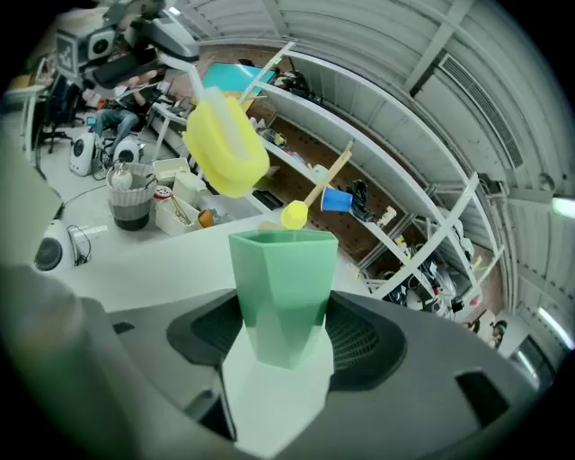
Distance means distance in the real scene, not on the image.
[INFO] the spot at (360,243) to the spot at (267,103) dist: 2.24 m.
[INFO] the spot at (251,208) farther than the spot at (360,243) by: 0.29 m.
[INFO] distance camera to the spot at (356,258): 1.59 m.
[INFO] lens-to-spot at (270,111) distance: 1.50 m.
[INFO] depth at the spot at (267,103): 1.49 m.
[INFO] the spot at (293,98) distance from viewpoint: 0.82 m.
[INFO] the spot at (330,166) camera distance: 1.47 m.
